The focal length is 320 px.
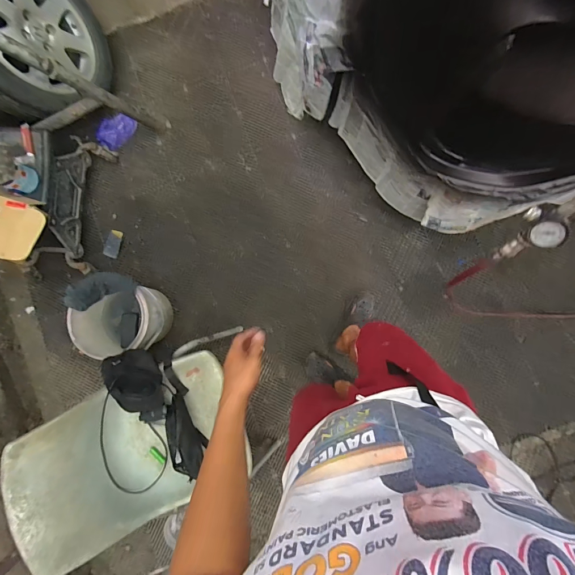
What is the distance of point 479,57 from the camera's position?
0.720 m

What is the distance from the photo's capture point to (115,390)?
3.358 feet

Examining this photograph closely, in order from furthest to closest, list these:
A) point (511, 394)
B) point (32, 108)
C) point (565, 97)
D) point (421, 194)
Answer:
point (511, 394), point (32, 108), point (421, 194), point (565, 97)

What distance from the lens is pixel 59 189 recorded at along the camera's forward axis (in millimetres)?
1271

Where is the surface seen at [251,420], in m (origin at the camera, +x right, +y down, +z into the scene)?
(-0.157, 0.582, 1.395)

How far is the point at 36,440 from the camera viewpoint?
0.825m

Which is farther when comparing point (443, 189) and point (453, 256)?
point (453, 256)

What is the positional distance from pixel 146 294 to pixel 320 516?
108.0 cm

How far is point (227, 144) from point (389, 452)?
146.4 centimetres

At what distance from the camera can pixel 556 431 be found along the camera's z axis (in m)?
1.329

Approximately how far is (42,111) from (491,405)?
212.4cm

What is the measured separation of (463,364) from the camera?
4.527ft

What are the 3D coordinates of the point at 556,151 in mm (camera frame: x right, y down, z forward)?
(626, -316, 742)

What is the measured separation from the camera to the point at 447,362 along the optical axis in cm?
138.6

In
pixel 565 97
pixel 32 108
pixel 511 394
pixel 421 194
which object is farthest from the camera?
pixel 511 394

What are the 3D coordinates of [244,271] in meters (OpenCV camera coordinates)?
(-0.193, -0.073, 1.439)

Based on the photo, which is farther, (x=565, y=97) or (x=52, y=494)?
(x=52, y=494)

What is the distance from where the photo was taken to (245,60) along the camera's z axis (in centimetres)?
146.0

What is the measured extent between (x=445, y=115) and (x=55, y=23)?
4.838 feet

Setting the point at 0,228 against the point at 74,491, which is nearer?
the point at 74,491

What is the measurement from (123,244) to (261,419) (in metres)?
1.006

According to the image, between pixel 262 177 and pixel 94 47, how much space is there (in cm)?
87.4

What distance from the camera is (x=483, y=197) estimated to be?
0.937m
